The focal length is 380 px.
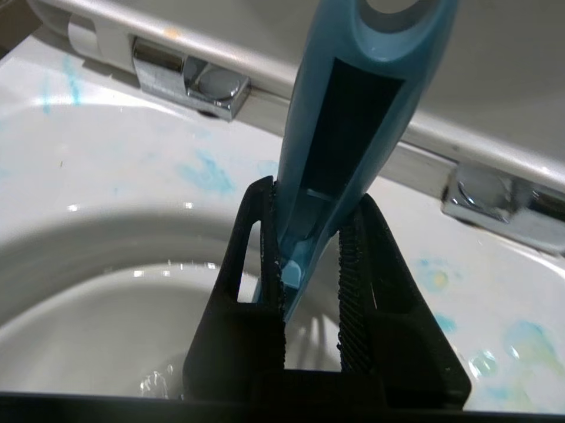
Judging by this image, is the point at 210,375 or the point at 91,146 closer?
the point at 210,375

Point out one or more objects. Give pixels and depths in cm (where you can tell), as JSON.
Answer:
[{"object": "toilet brush", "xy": [299, 134]}, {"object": "bowl", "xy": [69, 177], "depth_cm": 18.0}]

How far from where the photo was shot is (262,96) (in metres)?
0.20

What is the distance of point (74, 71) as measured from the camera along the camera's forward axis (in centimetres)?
21.1

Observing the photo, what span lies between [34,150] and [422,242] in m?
0.20

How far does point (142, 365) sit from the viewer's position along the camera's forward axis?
25.4 centimetres

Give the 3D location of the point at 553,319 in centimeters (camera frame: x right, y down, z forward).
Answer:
(11.7, 4.6, 16.4)

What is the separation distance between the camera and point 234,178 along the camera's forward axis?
0.19 meters

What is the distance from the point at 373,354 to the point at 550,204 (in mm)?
134

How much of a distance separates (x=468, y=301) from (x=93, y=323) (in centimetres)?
21.3

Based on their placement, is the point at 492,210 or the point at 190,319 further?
the point at 190,319

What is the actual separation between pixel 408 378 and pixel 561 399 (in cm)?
12.3

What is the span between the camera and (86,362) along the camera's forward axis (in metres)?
0.24

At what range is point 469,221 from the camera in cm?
18.4

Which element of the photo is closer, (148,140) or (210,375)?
(210,375)

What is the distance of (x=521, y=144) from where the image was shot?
5.85 inches

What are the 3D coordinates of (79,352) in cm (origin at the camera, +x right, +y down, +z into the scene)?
(-13.1, 9.1, 23.7)

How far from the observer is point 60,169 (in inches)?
7.14
